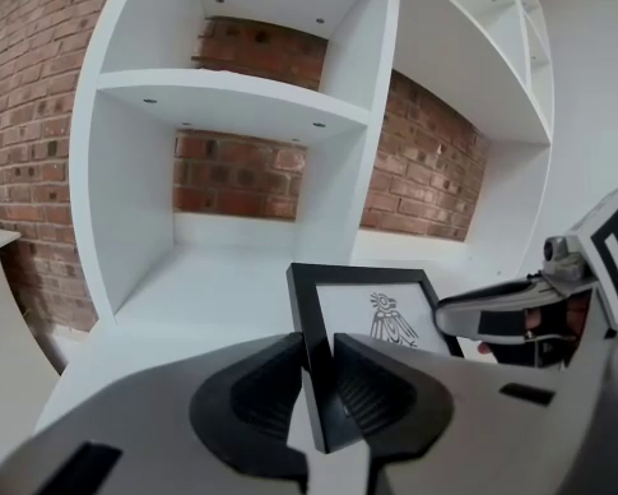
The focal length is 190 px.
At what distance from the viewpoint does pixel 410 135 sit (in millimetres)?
510

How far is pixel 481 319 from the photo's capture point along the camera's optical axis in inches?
4.23

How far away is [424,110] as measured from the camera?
1.596 feet

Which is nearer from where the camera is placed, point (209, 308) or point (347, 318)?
point (347, 318)

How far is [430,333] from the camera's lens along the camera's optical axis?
137mm

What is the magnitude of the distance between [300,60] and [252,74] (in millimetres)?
122

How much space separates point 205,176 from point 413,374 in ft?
1.64

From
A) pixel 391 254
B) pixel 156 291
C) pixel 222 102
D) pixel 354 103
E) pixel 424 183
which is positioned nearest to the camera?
pixel 222 102

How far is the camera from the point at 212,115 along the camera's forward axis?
0.649 feet

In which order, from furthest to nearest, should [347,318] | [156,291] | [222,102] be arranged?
[156,291]
[222,102]
[347,318]

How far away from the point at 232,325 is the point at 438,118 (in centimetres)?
82.8

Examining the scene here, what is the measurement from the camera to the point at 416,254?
1.899ft

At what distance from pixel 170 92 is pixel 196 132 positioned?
1.005 ft

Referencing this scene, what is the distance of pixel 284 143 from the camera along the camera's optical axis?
0.43m

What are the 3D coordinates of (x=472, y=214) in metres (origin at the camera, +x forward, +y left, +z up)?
(0.753, -0.792, 0.152)

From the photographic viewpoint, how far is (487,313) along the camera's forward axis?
103mm

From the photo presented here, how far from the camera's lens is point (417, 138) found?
52.0 centimetres

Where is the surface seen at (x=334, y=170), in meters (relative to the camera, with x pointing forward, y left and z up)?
(0.230, -0.032, 0.097)

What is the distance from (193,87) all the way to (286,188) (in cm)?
36.4

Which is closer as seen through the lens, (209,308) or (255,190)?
(209,308)

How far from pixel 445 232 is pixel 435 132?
0.43 meters

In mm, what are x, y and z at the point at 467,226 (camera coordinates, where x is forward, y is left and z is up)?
(769, -768, 96)
